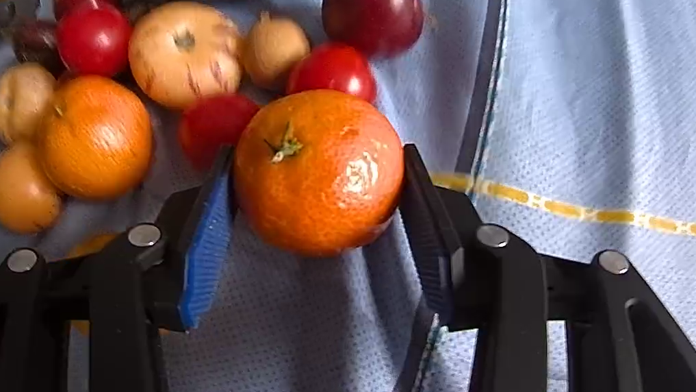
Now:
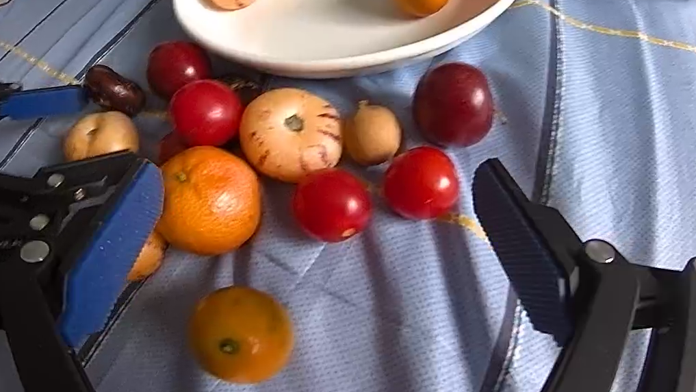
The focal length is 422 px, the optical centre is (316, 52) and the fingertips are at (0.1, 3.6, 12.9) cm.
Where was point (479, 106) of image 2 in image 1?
[399, 8]
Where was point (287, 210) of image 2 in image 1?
[175, 142]
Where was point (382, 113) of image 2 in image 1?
[286, 25]
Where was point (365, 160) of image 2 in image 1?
[266, 80]
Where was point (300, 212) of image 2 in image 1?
[185, 141]
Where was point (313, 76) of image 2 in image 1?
out of view
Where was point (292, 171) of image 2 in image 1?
[181, 95]
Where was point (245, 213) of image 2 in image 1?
[126, 148]
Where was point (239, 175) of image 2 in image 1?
[119, 104]
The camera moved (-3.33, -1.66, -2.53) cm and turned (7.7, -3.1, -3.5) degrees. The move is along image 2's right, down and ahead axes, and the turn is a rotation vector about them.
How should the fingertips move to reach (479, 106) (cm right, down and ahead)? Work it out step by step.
Same point in image 1: (399, 8)
Lens distortion: too large to triangulate
Depth by eye ≈ 16.8 cm
Right of the camera ≈ 6.9 cm
Down from the camera ≈ 2.3 cm
From the fingertips = (right, down, depth) − fingertips = (6.9, 2.3, 16.8) − (0.1, 3.6, 12.9) = (6.8, -1.3, 3.9) cm
If I closed now, would that point be between the fingertips? no
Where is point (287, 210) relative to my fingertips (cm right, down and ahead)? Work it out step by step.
Same point in image 1: (175, 142)
Lens distortion: small
With the camera's turn undone = (175, 142) rotated by (-7.7, 3.1, 3.5) degrees = (188, 193)
Shift in x = 188 − 287 = -99 px
Pixels from centre = 188 − 316 = -128 px
Depth = (focal length × move right − pixels from centre × move ahead) / shift = (422 × (-3.33) − (-128) × (-2.53)) / (-99) = (-1405.26 − 323.84) / (-99) = -1729.1 / (-99) = 17.5 cm
Right of the camera ≈ -1.3 cm
Down from the camera ≈ 6.9 cm
From the fingertips = (right, down, depth) − fingertips = (-1.3, 6.9, 17.5) − (0.1, 3.6, 12.9) = (-1.4, 3.3, 4.6) cm
If I closed now, would that point be between the fingertips? no
